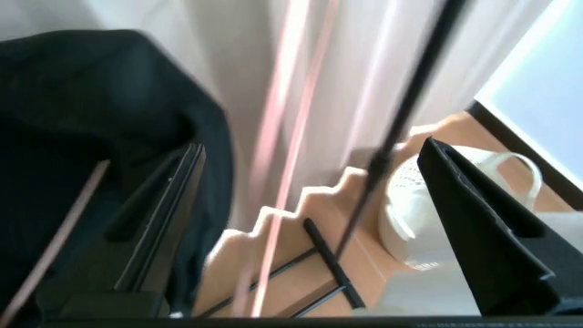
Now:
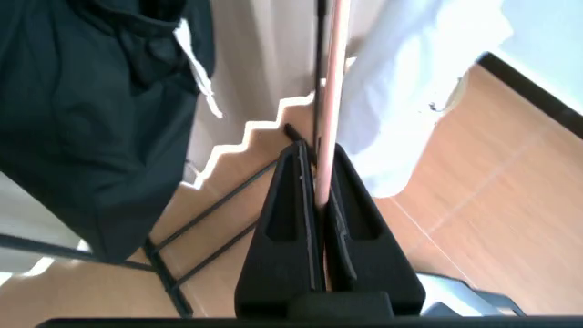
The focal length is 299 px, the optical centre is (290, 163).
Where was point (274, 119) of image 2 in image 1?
[294, 210]
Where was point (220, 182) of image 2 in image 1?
[224, 274]
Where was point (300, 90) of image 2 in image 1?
[325, 181]
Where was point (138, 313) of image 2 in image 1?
out of view
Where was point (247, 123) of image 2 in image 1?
[262, 208]
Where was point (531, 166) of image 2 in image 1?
out of view
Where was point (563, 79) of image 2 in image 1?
out of view
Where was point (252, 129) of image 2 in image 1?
[268, 216]
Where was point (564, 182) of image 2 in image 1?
out of view
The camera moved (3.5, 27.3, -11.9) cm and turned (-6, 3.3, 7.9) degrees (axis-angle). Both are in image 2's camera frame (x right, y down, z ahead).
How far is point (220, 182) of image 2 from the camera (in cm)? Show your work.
Match in image 1: (224, 274)
Lens distortion: small
Corrected for the turn = (224, 274) rotated by (6, -3.3, -7.9) degrees = (222, 250)
Disparity in y = 250 - 182 = 68 px
Pixels from centre = 250 - 163 = 87 px
Depth = (focal length * move down - pixels from centre * move ahead) / disparity = (299 * 27.3 - 87 * (-11.9)) / 68 = (8162.7 - (-1035.3)) / 68 = 9198 / 68 = 135.3 cm
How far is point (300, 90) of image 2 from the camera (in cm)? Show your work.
Match in image 1: (325, 181)
Lens distortion: small
Corrected for the turn = (325, 181) rotated by (6, -3.3, -7.9) degrees = (308, 146)
Disparity in y = 146 - 90 = 56 px
Pixels from centre = 146 - 163 = -17 px
Depth = (focal length * move down - pixels from centre * move ahead) / disparity = (299 * 27.3 - (-17) * (-11.9)) / 56 = (8162.7 - 202.3) / 56 = 7960.4 / 56 = 142.2 cm
